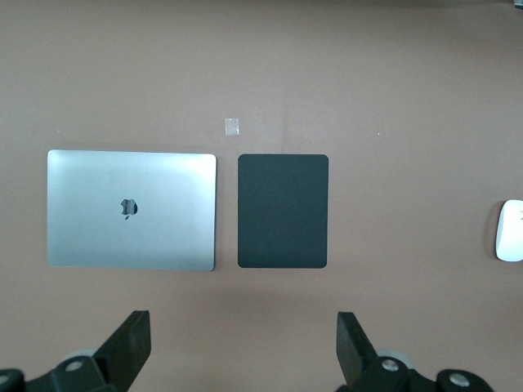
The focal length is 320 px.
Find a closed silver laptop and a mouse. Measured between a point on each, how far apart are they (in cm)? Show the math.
Closed silver laptop: pixel (131, 209), depth ≈ 56.6 cm
Mouse: pixel (510, 229), depth ≈ 56.2 cm
Offset in the image plane ≈ 68.0 cm
Depth offset = 56.6 - 56.2 = 0.4 cm
Straight-line distance = √(offset in the image plane² + depth offset²) = √(68.0² + 0.4²) = 68.0 cm
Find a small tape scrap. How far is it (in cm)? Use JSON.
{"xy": [232, 127], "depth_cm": 57.0}
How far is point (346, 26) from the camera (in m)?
0.56
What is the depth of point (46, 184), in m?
0.58
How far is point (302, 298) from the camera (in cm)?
58.5
